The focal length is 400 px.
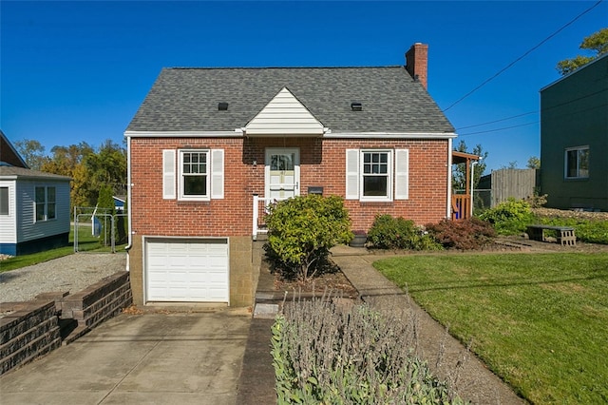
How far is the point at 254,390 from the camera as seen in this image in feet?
11.2

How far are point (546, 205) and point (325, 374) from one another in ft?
69.6

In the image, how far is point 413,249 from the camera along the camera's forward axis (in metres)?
11.6

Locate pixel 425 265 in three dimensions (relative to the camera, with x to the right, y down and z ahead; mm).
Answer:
(2764, 1442, 9148)

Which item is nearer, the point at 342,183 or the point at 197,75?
the point at 342,183

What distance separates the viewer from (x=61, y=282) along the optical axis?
12.6 m

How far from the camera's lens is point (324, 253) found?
8.30 m

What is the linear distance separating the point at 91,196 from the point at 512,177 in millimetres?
33449

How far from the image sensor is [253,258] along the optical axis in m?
10.9

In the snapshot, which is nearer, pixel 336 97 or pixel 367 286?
pixel 367 286

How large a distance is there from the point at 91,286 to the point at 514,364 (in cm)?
882

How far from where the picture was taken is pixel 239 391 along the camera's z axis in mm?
3432

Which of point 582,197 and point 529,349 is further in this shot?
point 582,197

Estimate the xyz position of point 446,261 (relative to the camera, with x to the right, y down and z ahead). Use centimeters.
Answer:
(340, 142, 959)

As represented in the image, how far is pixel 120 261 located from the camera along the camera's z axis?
53.0 ft

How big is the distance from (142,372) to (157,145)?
345 inches

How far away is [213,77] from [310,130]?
621 cm

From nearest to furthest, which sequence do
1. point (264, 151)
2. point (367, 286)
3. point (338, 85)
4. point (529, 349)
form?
1. point (529, 349)
2. point (367, 286)
3. point (264, 151)
4. point (338, 85)

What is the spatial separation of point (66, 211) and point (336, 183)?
17412 mm

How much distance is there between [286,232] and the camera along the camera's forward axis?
25.3 ft

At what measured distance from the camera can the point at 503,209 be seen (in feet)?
48.3

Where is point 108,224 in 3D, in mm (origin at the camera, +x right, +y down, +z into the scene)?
(-10340, 1182, 21234)

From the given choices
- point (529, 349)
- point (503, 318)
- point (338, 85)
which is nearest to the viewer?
point (529, 349)
